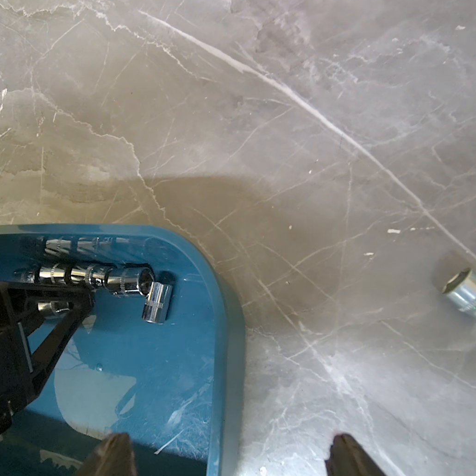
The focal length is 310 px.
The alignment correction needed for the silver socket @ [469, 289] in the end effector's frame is 11.6 cm to the right and 1.6 cm up.
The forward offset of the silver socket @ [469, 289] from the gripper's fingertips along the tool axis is 6.7 cm.
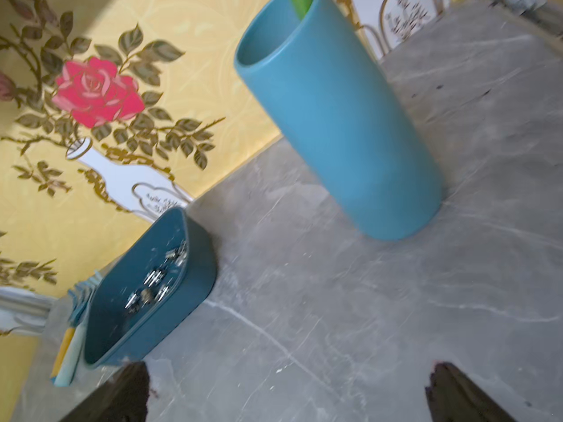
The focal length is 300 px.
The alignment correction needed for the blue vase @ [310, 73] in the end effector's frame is 1.9 cm to the right and 7.3 cm up.
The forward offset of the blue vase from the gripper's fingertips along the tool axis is 14.5 cm.
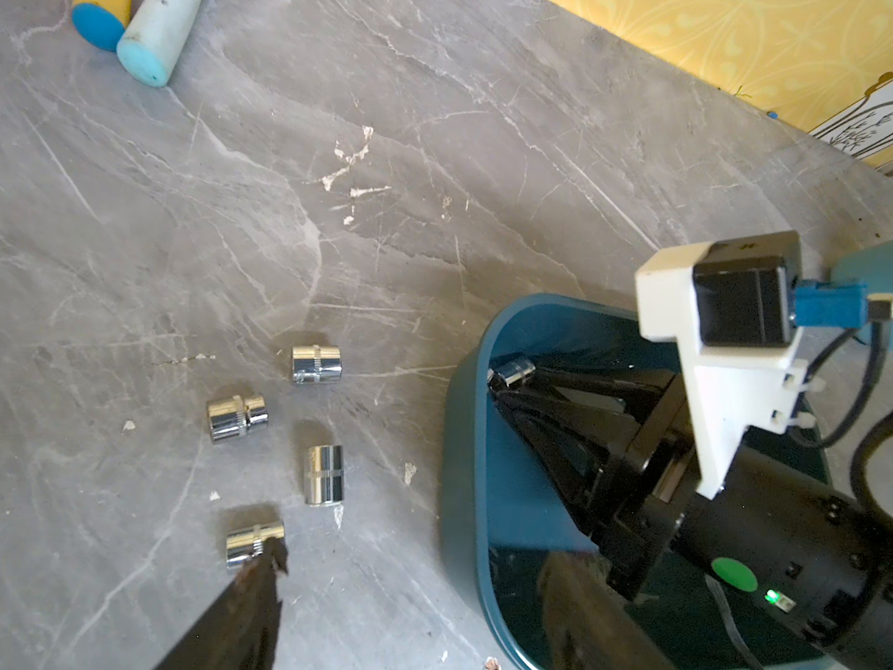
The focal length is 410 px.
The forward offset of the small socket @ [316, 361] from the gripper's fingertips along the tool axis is 12.0 cm.
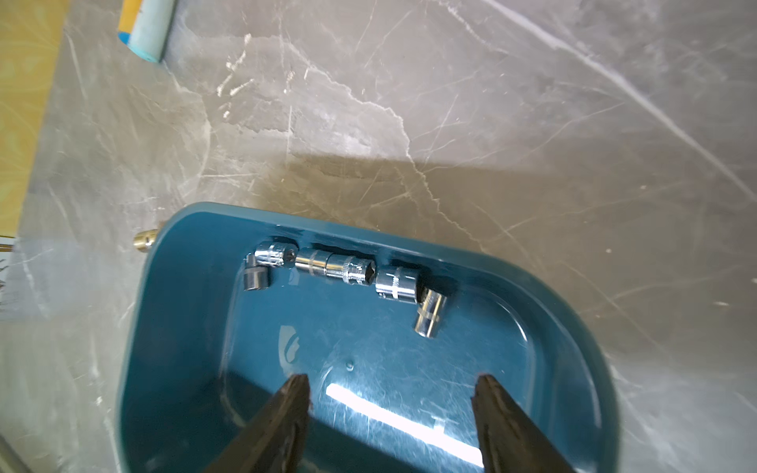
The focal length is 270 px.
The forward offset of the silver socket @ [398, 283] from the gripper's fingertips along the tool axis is 6.6 cm.
